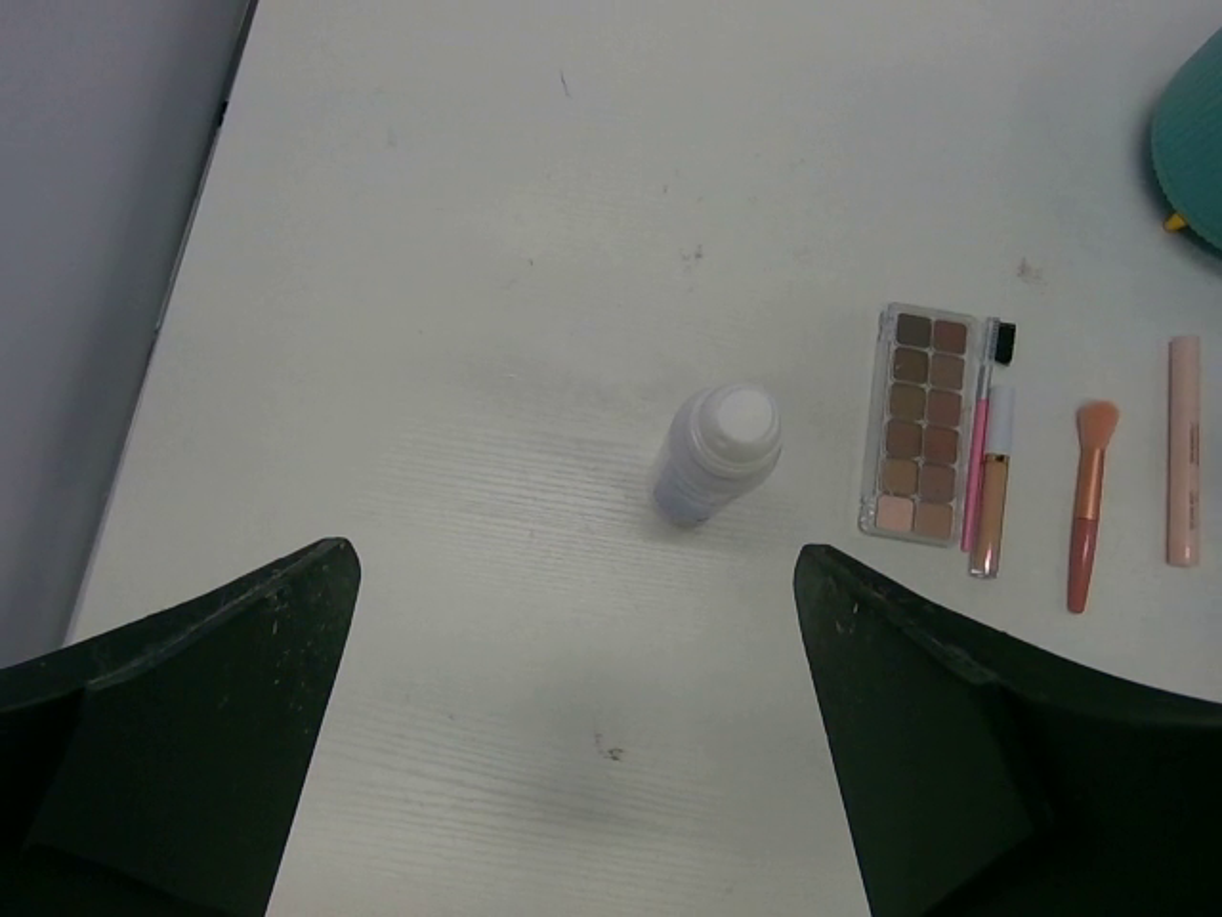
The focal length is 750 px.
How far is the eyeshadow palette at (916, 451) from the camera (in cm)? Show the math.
Physical span ≈ 13.1 cm
Edge pixels: (905, 538), (936, 311)
Span in pixels = √((936 - 905)² + (538 - 311)²) = 229 px
Distance = focal length × physical span / span in pixels = 750 × 13.1 / 229 = 42.9 cm
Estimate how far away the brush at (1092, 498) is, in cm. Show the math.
Physical span ≈ 10.9 cm
Edge pixels: (1087, 597), (1098, 401)
Span in pixels = √((1098 - 1087)² + (597 - 401)²) = 196 px
Distance = focal length × physical span / span in pixels = 750 × 10.9 / 196 = 41.7 cm
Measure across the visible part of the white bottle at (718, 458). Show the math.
Physical span ≈ 4.0 cm
Edge pixels: (682, 405), (742, 494)
Span in pixels = √((742 - 682)² + (494 - 405)²) = 107 px
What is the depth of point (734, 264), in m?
0.425
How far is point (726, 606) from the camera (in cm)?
39.0
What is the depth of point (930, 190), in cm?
43.7
